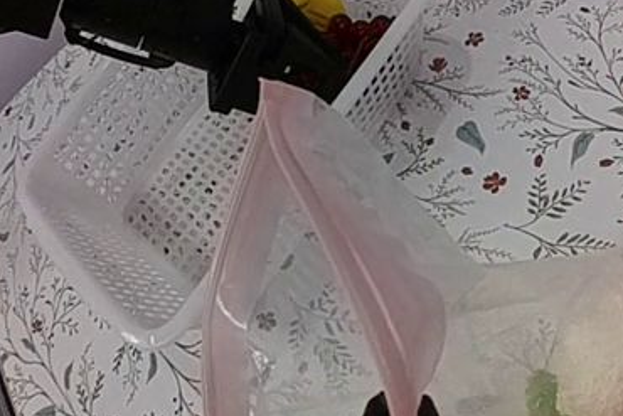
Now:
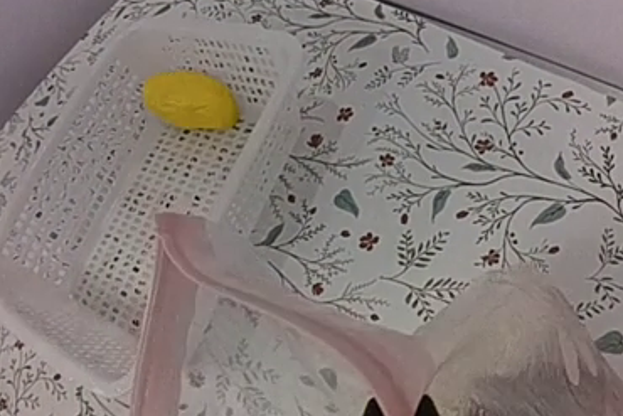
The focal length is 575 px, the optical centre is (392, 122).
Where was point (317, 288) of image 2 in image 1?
[427, 231]
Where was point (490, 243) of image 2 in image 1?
out of view
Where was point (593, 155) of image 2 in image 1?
out of view
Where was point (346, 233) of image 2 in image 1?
[467, 170]
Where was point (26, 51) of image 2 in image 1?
out of view
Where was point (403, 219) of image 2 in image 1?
[537, 161]
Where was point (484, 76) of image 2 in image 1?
out of view
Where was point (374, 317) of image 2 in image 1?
[493, 271]
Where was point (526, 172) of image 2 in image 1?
out of view
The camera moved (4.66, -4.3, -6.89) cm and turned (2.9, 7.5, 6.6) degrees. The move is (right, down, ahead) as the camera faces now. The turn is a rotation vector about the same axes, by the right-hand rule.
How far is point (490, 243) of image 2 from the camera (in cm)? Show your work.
Same point in image 1: out of view, so can't triangulate
Depth ≈ 45.9 cm
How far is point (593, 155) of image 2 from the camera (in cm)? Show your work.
Same point in image 1: out of view, so can't triangulate
Depth ≈ 47.6 cm
